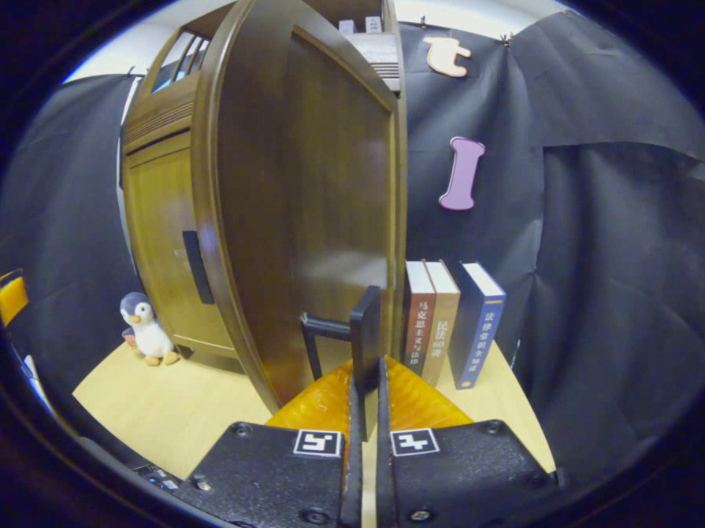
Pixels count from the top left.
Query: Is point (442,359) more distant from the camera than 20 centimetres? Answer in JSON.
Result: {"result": true}
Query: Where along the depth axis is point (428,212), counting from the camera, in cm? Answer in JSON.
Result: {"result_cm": 85.3}
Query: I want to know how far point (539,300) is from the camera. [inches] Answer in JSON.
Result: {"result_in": 31.8}
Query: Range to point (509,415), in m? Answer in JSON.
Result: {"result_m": 0.351}
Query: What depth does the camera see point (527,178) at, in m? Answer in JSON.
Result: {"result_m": 0.748}
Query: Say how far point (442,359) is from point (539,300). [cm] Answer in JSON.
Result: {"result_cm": 67.8}
